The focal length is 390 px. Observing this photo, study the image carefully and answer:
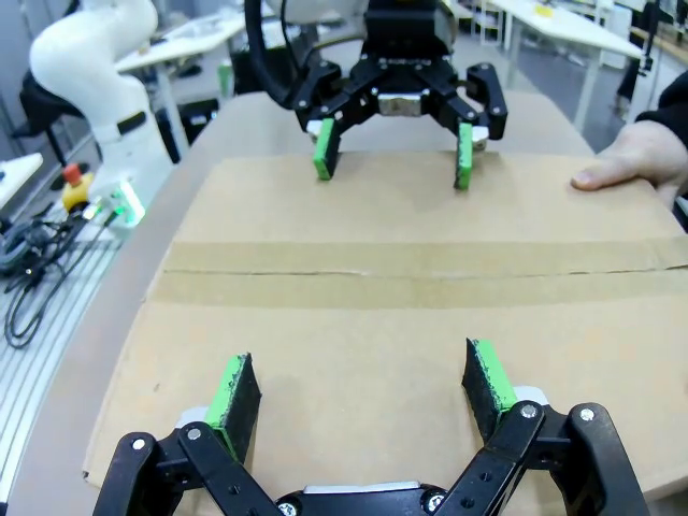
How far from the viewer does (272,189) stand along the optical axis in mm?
251

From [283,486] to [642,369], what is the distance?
156 mm

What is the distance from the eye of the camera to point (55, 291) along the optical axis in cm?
51.9

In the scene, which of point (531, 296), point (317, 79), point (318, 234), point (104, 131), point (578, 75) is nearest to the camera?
point (531, 296)

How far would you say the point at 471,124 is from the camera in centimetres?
23.1

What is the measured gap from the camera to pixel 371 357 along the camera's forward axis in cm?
15.3

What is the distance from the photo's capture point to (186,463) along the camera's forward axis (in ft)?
0.29

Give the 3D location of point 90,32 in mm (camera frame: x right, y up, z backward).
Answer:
(-351, 324, -385)

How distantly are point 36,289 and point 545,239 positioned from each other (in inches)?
29.04

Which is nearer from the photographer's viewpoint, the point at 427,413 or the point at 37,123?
the point at 427,413

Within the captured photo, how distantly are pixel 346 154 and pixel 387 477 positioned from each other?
0.723 ft

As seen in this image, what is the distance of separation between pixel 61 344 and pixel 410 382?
1.745ft

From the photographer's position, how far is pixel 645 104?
71.10 inches

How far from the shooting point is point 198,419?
10.3cm

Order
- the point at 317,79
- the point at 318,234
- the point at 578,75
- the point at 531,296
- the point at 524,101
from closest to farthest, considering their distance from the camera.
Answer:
the point at 531,296 < the point at 318,234 < the point at 317,79 < the point at 524,101 < the point at 578,75

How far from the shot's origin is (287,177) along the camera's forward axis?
10.27 inches

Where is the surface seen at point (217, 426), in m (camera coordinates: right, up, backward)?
(-0.036, -0.045, -0.100)

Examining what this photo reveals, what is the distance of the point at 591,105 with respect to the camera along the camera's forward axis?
2652 mm

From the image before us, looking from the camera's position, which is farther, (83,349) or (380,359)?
(83,349)

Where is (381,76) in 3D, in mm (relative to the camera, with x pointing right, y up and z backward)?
(26, 139, -261)

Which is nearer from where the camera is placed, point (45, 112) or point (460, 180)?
point (460, 180)

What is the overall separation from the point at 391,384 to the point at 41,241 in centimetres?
74.6

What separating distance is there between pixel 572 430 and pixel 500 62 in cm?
385.2
